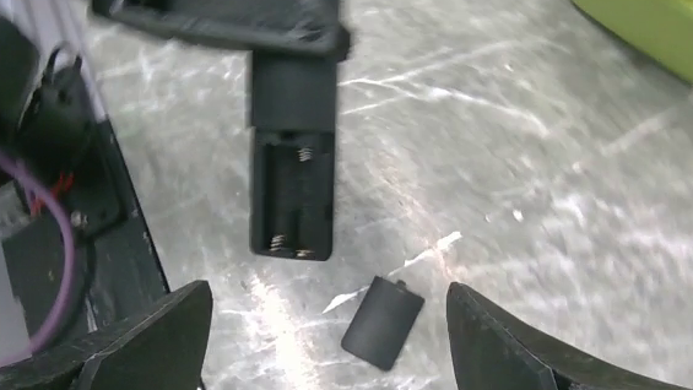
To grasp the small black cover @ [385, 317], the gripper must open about 0.038 meters.
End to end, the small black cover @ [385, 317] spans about 0.059 meters.
